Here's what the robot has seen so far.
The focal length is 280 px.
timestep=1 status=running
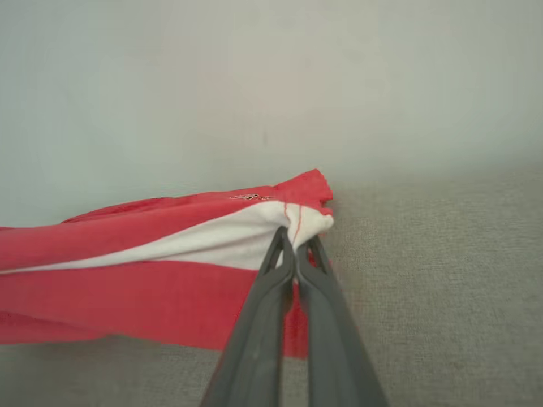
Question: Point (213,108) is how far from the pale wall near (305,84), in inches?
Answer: Roughly 5.2 inches.

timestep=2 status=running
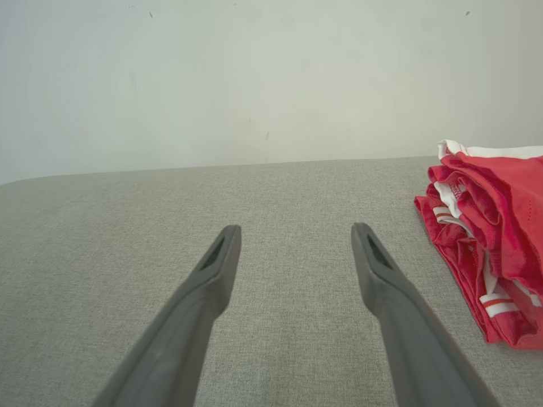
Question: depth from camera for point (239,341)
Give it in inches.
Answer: Roughly 8.0 inches.

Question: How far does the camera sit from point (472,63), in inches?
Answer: Roughly 19.6 inches.

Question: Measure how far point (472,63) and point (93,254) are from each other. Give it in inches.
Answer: Roughly 26.8 inches.

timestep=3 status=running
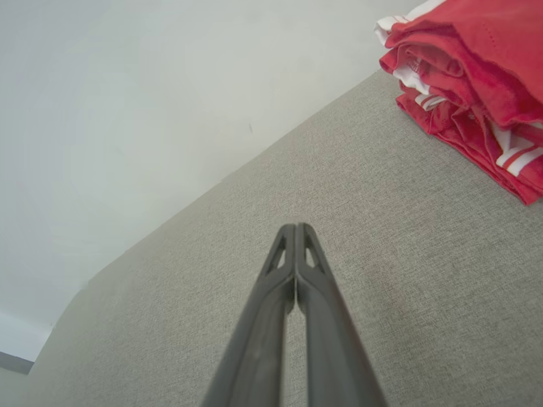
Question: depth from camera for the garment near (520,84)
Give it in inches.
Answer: Roughly 4.8 inches.

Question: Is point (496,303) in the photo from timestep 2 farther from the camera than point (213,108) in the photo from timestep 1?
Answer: No.

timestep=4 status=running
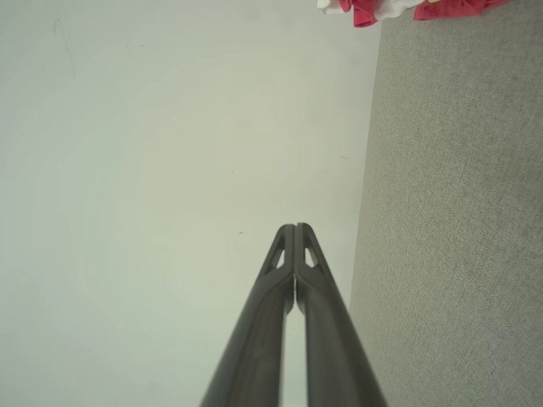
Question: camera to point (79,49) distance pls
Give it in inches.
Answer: Roughly 19.0 inches.

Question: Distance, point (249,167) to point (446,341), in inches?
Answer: Roughly 16.6 inches.

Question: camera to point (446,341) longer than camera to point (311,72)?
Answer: No.

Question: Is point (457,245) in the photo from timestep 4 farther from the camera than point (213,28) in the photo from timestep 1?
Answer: No.

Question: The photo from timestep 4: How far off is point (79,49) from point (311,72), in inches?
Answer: Roughly 14.7 inches.

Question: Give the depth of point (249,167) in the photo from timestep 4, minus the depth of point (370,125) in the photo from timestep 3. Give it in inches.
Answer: 9.5 inches.

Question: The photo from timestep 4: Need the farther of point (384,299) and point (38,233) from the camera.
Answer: Point (38,233).

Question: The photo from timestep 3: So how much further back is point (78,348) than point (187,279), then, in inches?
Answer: Roughly 3.0 inches.

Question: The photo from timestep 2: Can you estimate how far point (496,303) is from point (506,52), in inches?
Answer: Roughly 21.5 inches.

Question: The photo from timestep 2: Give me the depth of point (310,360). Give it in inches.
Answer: Roughly 7.2 inches.

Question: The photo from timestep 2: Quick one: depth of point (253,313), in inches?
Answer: Roughly 8.7 inches.

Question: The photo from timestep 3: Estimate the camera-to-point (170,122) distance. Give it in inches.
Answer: Roughly 24.9 inches.

